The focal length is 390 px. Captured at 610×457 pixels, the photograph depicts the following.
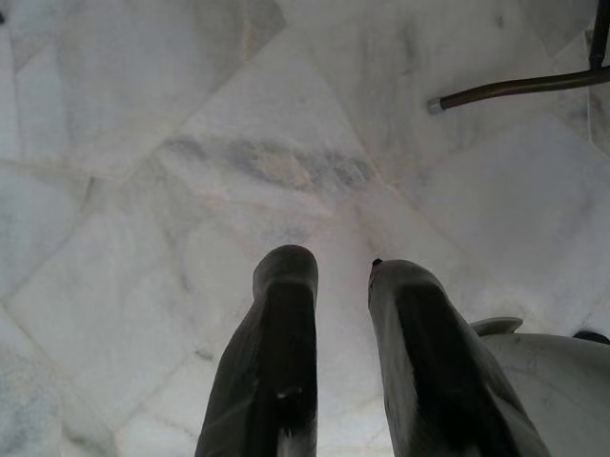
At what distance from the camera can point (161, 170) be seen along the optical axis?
73.2 cm

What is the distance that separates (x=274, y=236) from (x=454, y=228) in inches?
12.17

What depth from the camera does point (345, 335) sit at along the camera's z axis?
2.160 feet

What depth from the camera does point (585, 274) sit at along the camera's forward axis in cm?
64.1

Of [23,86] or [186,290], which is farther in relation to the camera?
[23,86]

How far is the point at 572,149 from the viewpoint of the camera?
0.669m

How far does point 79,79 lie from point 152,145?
247mm

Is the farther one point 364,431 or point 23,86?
point 23,86

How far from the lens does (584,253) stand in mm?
645

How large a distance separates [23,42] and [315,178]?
72.1 cm

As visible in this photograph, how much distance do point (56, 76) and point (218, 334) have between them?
645mm

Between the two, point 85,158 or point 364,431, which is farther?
point 85,158

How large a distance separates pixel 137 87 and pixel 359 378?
698mm

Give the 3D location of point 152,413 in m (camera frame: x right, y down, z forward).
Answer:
(-0.270, 0.319, 0.675)

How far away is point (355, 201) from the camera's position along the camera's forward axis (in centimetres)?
68.5

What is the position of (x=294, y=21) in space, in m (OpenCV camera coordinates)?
(-0.027, -0.401, 0.749)

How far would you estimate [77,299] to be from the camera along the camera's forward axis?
0.712m

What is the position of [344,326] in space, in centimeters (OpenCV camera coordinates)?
(6.1, 16.3, 66.0)

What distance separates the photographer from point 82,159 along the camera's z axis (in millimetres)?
759

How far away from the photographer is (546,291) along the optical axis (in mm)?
642

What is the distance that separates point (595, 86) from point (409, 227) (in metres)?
0.416
